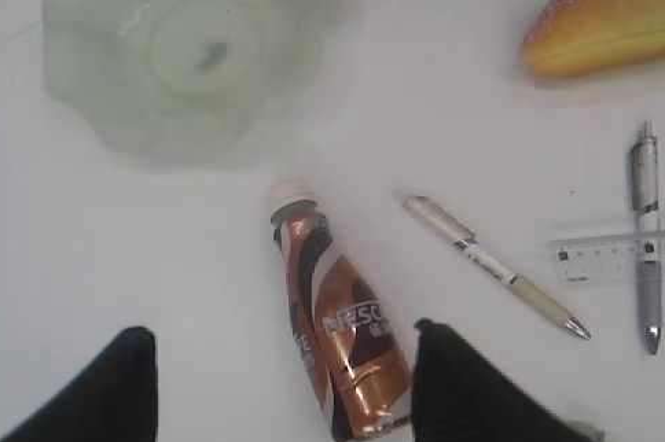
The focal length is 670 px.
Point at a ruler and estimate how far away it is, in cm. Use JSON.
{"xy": [590, 260], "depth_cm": 42.9}
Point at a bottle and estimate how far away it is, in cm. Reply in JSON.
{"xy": [357, 368], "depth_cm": 38.0}
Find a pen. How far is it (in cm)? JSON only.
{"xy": [445, 225], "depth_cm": 44.3}
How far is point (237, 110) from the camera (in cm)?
49.9
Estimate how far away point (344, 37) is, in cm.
50.6
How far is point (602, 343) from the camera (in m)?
0.416
